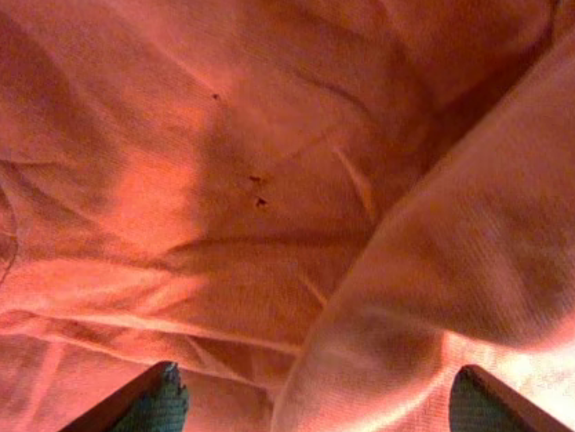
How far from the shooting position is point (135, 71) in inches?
4.47

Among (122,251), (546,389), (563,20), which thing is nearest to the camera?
(563,20)

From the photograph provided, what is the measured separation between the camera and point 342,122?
121mm

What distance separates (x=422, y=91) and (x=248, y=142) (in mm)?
49

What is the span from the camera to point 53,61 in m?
0.110

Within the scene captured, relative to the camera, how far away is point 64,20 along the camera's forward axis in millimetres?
107

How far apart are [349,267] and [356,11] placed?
0.225 ft

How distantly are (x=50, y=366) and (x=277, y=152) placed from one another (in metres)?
0.098

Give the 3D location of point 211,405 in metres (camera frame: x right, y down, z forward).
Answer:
(-0.024, 0.061, 0.144)

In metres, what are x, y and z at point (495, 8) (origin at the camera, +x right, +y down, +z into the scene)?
(0.052, -0.052, 0.108)

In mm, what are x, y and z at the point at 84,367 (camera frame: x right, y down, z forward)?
(-63, 48, 143)

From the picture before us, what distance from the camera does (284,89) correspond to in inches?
4.56

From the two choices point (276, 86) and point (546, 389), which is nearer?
point (276, 86)

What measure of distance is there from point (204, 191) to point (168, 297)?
33 millimetres

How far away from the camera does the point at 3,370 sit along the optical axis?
0.141m

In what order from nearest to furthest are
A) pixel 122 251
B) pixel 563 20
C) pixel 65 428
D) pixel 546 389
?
pixel 65 428
pixel 563 20
pixel 122 251
pixel 546 389

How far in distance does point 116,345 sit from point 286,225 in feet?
0.209

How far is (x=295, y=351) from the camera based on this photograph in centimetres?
13.4

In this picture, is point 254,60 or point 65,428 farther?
point 254,60

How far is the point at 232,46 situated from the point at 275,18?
0.040 ft

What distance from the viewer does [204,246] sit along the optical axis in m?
0.129

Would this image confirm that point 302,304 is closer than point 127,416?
No

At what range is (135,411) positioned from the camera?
7.3 cm
